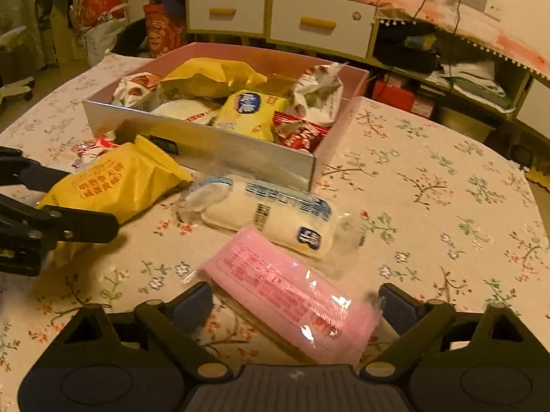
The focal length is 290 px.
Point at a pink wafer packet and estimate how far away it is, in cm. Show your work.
Location: (294, 297)
Opposite edges: (270, 329), (308, 268)
Size in the image = √((308 - 270)² + (329 - 268)²) = 72 px
Real size ≈ 3.5 cm
Distance = focal length × real size / size in the image = 290 × 3.5 / 72 = 14.1 cm
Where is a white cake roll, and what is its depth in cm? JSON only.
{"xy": [267, 215], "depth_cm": 17.4}
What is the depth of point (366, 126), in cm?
29.0
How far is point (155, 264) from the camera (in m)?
0.162
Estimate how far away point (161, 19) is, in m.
0.982
